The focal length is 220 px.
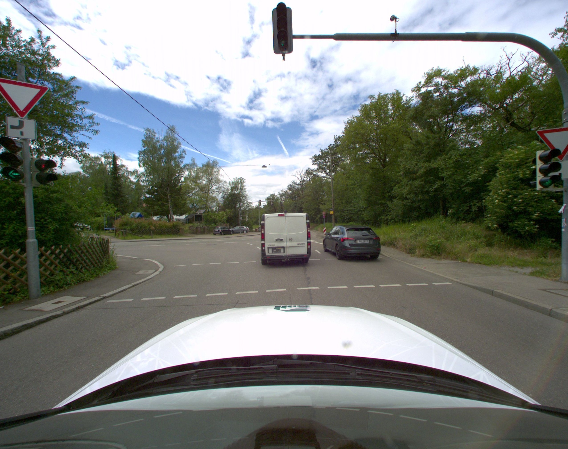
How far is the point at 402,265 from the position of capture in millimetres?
7567

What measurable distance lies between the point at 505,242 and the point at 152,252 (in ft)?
58.6

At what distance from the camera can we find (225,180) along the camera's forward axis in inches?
2226

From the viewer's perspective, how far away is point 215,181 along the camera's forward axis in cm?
5433

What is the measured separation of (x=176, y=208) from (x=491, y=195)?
3997 centimetres

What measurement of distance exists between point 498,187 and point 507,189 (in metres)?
0.40

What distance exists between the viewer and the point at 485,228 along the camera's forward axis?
9820 millimetres

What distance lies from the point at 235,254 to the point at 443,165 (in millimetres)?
13972

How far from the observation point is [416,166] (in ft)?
42.7

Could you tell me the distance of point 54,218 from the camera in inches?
222

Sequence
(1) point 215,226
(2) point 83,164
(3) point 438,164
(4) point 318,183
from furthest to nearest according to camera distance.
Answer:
(4) point 318,183 → (1) point 215,226 → (3) point 438,164 → (2) point 83,164

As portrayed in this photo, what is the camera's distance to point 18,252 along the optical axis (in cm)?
468

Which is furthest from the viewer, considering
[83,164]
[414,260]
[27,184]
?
[414,260]

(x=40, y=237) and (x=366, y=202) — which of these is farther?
(x=366, y=202)

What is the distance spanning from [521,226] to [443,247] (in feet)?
9.46

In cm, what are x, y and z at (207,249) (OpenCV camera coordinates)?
(-497, 160, 1410)

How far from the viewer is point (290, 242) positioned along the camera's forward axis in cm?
755

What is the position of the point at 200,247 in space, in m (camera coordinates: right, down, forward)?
(-5.91, 1.61, 15.39)

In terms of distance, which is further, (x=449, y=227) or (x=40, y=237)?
(x=449, y=227)

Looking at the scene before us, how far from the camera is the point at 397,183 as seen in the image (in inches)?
733

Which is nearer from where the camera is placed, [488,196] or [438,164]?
[488,196]

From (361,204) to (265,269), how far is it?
68.7ft

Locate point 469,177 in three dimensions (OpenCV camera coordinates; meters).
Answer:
(9.54, -2.39, 10.89)
